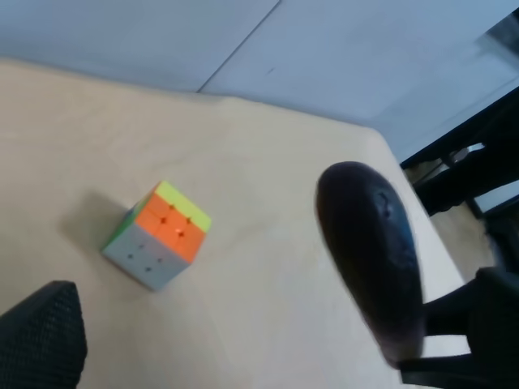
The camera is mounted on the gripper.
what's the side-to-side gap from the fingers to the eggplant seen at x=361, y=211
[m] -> I'd say 0.043 m to the right.
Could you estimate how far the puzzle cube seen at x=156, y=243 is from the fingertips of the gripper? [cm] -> That's about 26.8 cm.
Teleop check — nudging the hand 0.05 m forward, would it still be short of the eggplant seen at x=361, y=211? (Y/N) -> Y
